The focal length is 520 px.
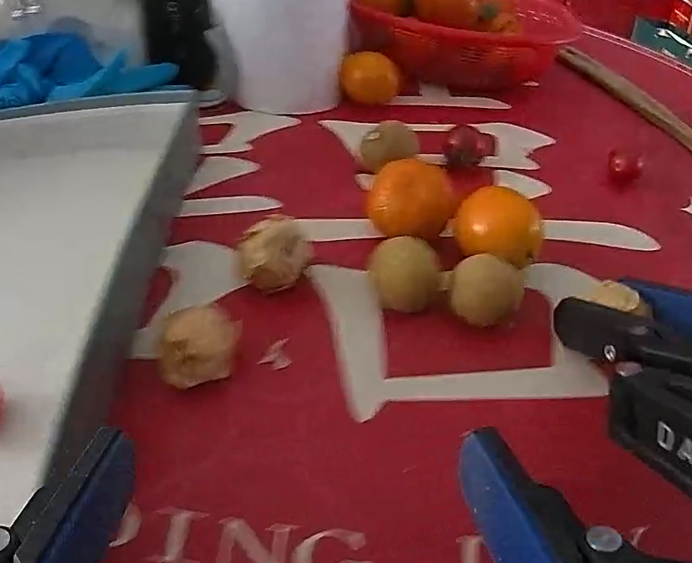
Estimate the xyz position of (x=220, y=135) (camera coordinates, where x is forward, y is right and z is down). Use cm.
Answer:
(27.2, -6.9, -8.1)

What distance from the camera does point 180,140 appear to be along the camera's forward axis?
0.727 ft

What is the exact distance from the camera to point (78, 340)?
6.90 inches

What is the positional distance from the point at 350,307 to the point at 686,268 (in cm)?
16.9

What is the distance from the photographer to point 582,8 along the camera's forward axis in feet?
3.95

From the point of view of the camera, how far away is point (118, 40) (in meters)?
0.27

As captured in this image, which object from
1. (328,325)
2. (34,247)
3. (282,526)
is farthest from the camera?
(34,247)

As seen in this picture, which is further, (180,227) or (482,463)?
(180,227)

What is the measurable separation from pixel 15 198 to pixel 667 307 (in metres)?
0.31

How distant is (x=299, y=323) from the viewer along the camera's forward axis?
7.33 inches

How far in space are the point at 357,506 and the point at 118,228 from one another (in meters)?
0.16

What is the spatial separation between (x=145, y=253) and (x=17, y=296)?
2.58 inches

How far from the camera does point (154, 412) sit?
0.16 metres

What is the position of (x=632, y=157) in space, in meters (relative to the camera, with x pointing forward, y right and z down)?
(0.243, 0.157, -0.068)

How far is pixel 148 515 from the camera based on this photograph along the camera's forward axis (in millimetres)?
135

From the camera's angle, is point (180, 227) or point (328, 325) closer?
point (328, 325)

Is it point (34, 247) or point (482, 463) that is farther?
point (34, 247)

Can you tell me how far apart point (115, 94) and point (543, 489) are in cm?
28.2

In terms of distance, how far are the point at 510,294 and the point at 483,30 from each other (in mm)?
231

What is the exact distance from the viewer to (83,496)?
7.8cm

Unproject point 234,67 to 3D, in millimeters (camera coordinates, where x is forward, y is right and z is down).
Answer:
(273, -62, -124)

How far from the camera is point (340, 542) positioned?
0.13 metres

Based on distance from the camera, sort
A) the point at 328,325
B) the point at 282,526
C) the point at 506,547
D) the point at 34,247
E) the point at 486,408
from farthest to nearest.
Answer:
the point at 34,247
the point at 328,325
the point at 486,408
the point at 282,526
the point at 506,547
